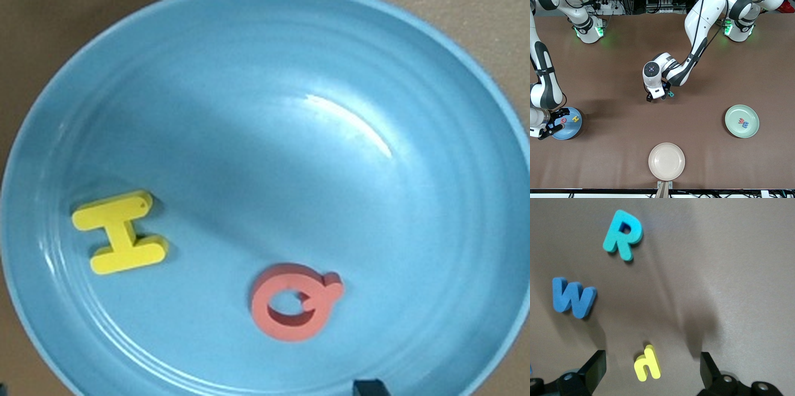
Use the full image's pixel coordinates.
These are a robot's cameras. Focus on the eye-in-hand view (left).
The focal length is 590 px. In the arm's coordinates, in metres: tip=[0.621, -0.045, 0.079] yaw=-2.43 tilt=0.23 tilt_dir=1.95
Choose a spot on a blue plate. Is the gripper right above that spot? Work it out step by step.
Blue plate: at (412, 114)
Going straight down, the gripper lands at: (206, 260)
Gap right in the picture ≈ 0.076 m
Gap up in the picture ≈ 0.062 m
Picture right, in the arm's axes = (cos(yaw), sin(yaw)) = (cos(-2.43), sin(-2.43)) = (-0.757, -0.653)
Picture up, in the arm's axes = (-sin(yaw), cos(yaw)) = (0.653, -0.757)
Move = gap right × picture right + gap up × picture up = 0.076 × (-0.757, -0.653) + 0.062 × (0.653, -0.757) = (-0.017, -0.097) m
Target = tip + move = (0.621, -0.045) + (-0.017, -0.097) = (0.604, -0.142) m
Distance to move = √((-0.017)² + (-0.097)²) = 0.098 m
Lined up (within 0.02 m)? 0.098 ≥ 0.02, so no
